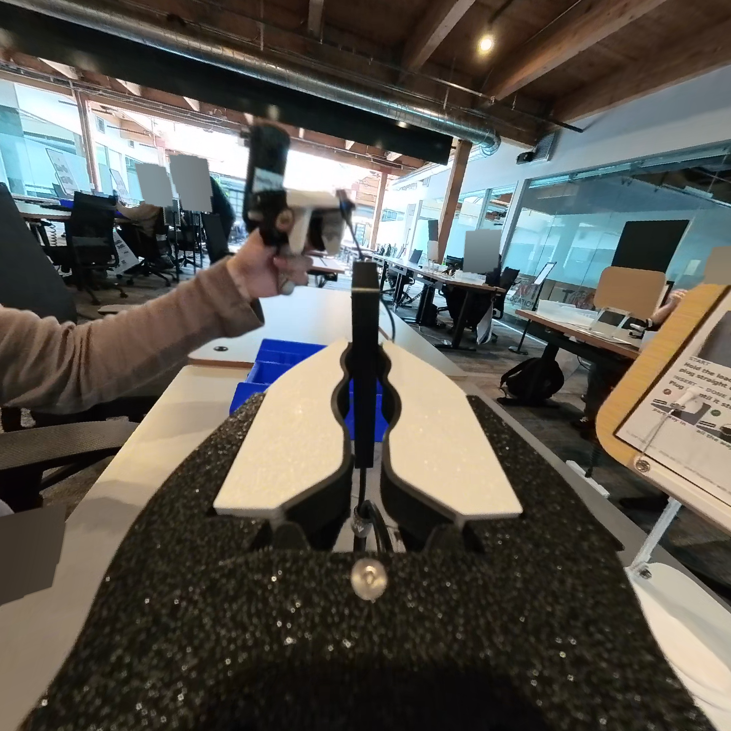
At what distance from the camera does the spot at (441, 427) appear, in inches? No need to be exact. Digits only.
3
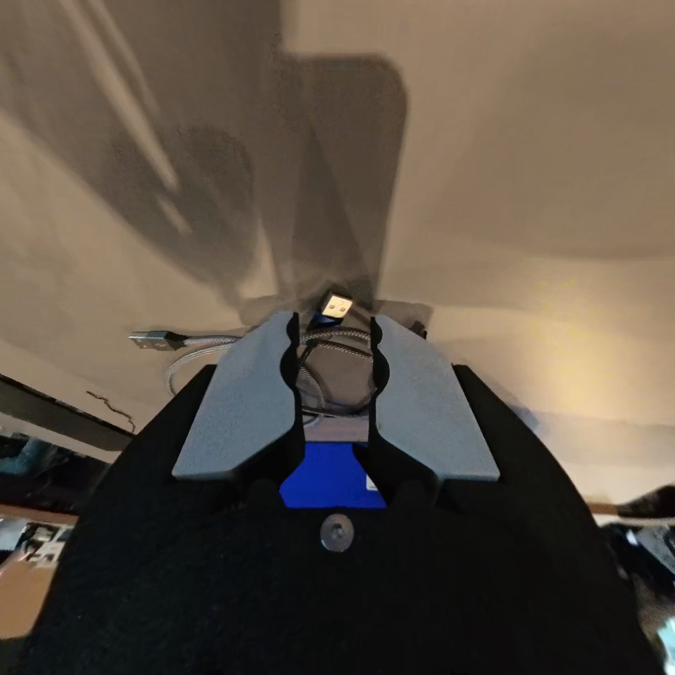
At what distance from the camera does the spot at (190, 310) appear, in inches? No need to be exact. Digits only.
6
